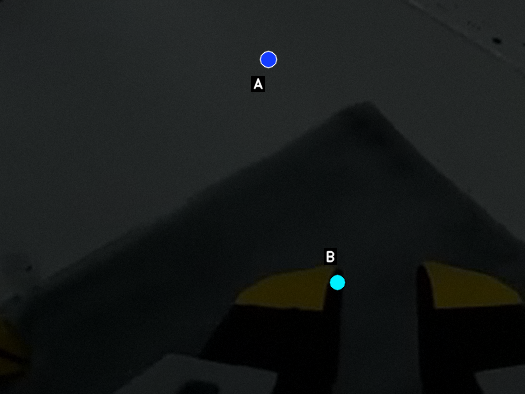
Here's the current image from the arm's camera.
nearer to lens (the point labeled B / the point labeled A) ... The point labeled B.
